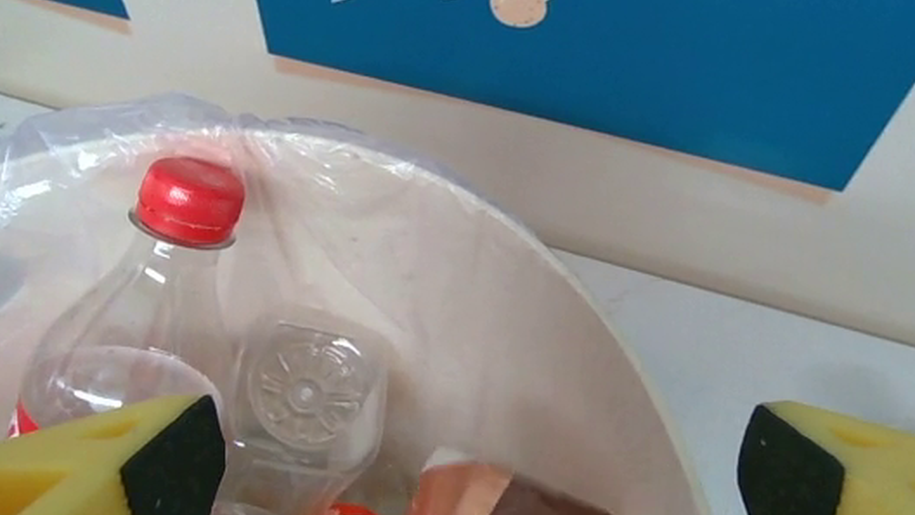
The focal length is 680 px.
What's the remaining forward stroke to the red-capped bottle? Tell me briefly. 4.3 inches more.
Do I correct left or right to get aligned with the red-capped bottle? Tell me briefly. Left!
